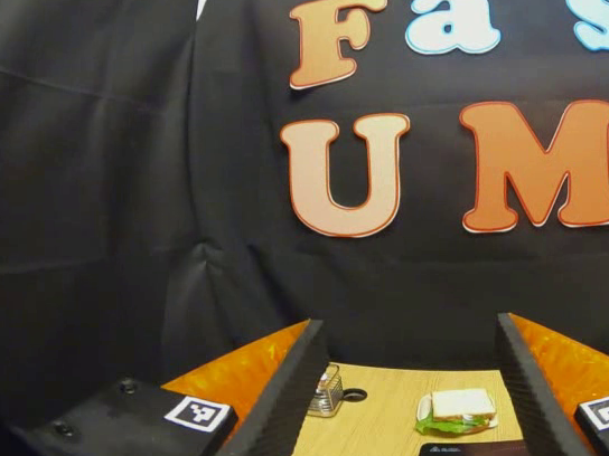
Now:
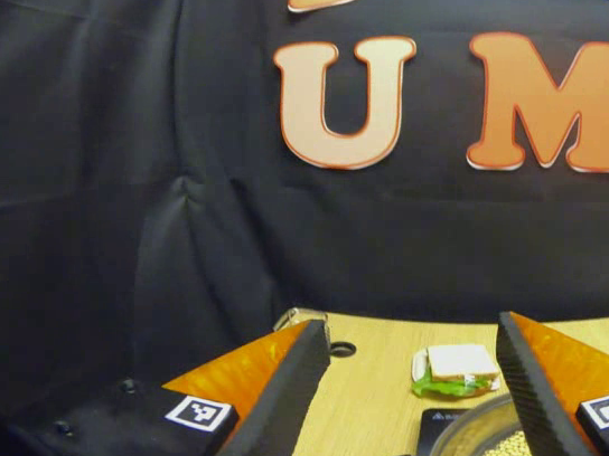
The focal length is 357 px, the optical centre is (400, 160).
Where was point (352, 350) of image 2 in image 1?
[363, 395]
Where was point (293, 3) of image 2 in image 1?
[295, 81]
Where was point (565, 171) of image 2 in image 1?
[558, 228]
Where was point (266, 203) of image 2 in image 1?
[282, 268]
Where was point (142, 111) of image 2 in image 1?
[161, 184]
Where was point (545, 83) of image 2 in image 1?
[533, 147]
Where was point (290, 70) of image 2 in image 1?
[296, 147]
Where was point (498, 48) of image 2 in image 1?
[487, 118]
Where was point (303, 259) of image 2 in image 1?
[318, 318]
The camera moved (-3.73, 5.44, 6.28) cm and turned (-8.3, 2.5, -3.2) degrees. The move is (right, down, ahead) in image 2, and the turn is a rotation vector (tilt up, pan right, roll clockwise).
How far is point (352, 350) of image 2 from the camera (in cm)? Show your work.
Same point in image 1: (363, 395)
Lens distortion: too large to triangulate
Estimated depth ≈ 59.9 cm
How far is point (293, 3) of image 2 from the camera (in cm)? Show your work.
Same point in image 1: (295, 81)
Lens distortion: too large to triangulate
Estimated depth ≈ 81.6 cm
